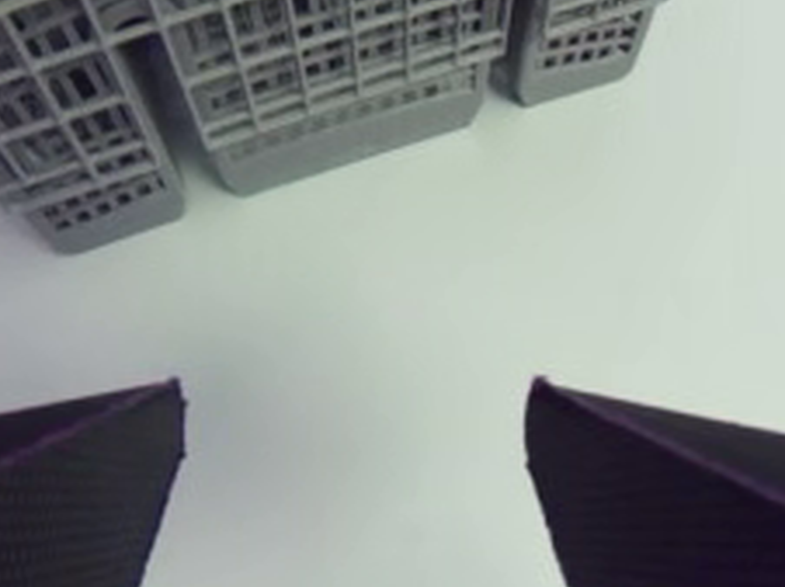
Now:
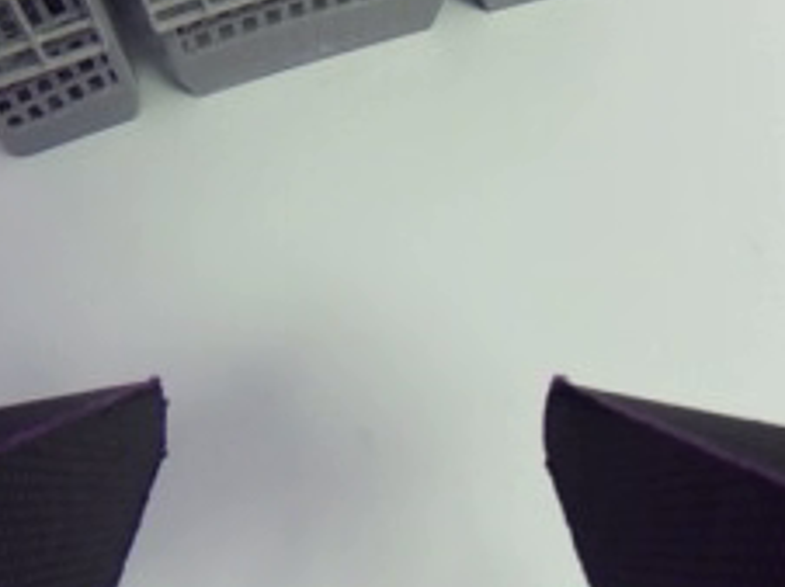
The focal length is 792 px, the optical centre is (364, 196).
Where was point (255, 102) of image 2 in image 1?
[300, 203]
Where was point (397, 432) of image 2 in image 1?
[445, 529]
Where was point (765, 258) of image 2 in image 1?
out of view
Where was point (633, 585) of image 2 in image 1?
on the gripper
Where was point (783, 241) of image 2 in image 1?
out of view
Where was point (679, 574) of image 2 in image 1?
on the gripper
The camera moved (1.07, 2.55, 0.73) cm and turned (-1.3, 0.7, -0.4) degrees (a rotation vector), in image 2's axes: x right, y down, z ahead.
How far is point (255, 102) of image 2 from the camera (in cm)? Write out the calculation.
Same point in image 1: (300, 203)
Lens distortion: small
With the camera's turn undone = (300, 203) rotated by (1.3, -0.7, 0.4) degrees = (290, 185)
Parallax in y = 185 - 102 = 83 px
Pixels from centre = 185 - 196 = -11 px
Depth = (focal length · move down - pixels from centre · move ahead) / parallax = (792 · 2.55 - (-11) · 0.73) / 83 = (2019.6 - (-8.03)) / 83 = 2027.63 / 83 = 24.4 cm
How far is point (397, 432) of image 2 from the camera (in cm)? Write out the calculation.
Same point in image 1: (445, 529)
Lens distortion: too large to triangulate
Estimated depth ≈ 19.5 cm
